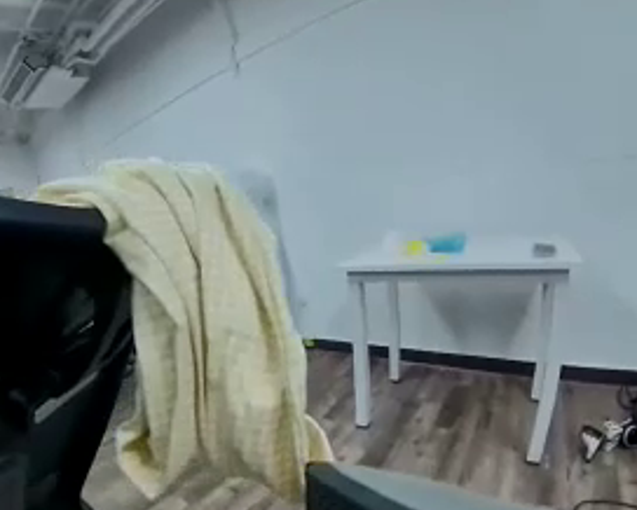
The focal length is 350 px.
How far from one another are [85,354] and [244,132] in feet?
8.22

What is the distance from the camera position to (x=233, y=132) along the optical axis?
8.338ft

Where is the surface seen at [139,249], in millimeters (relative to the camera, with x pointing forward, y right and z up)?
(163, -88, 4)

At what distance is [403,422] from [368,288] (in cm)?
87.8

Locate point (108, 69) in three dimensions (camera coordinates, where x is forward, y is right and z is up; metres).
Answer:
(3.027, -1.963, 2.018)

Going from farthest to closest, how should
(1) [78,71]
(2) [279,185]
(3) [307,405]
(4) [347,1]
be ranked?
(1) [78,71] → (2) [279,185] → (4) [347,1] → (3) [307,405]

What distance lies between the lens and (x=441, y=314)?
2.09 metres

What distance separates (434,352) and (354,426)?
0.77m

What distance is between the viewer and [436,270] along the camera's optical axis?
132.7cm

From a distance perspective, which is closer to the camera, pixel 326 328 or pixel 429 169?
pixel 429 169

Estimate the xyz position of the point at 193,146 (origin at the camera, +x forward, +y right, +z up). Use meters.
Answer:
(2.723, -0.953, 0.907)

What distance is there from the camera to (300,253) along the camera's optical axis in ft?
8.13

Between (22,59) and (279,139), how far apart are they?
2.65 m

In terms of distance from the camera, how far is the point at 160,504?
1035 mm

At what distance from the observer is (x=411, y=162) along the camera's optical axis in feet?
6.80

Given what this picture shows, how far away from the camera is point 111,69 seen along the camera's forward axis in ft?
9.87

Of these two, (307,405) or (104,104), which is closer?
(307,405)

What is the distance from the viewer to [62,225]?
0.14 m

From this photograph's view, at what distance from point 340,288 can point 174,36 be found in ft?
7.89

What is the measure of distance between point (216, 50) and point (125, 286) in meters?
2.81

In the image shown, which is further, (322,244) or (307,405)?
(322,244)

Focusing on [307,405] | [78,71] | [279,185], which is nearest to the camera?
[307,405]

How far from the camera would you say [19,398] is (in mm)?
172
